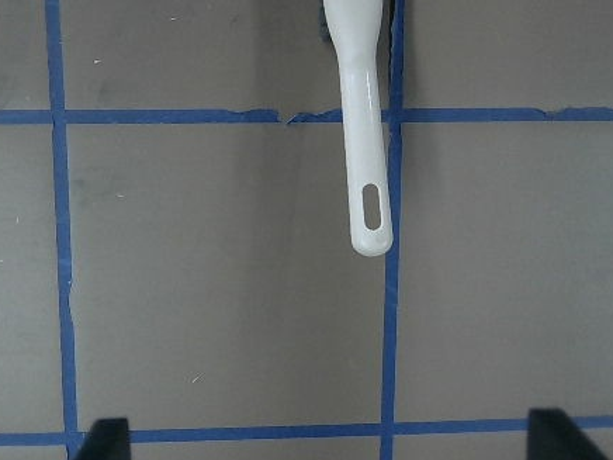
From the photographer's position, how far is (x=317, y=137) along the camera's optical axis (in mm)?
462

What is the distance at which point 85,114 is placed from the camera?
1.455 feet

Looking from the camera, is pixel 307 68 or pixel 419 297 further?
pixel 419 297

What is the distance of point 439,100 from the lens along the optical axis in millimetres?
465

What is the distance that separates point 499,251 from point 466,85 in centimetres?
12.5

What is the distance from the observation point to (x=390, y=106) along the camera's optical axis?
0.462 metres

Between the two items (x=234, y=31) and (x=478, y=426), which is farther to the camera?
(x=478, y=426)

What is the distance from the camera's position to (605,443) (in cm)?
53.1

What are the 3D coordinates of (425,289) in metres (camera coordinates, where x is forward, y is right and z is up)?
(0.492, 0.088, -0.043)

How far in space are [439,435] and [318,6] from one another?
333 millimetres

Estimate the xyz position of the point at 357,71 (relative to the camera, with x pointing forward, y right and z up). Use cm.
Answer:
(39.7, 3.1, 9.7)

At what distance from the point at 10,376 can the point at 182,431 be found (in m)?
0.133

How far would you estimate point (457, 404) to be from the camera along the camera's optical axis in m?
0.513

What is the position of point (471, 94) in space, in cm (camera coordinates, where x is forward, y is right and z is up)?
(46.6, 11.7, 9.6)

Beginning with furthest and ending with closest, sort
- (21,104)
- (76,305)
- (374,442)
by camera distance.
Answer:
(374,442) → (76,305) → (21,104)

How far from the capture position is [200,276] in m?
0.474

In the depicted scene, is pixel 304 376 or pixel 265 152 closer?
pixel 265 152

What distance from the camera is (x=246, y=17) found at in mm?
441

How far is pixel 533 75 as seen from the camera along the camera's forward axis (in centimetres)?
46.7

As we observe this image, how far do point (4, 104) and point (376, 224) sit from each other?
266 millimetres

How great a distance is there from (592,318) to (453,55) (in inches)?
8.90

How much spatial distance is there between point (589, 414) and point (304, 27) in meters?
0.367

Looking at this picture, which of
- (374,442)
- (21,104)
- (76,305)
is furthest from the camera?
(374,442)
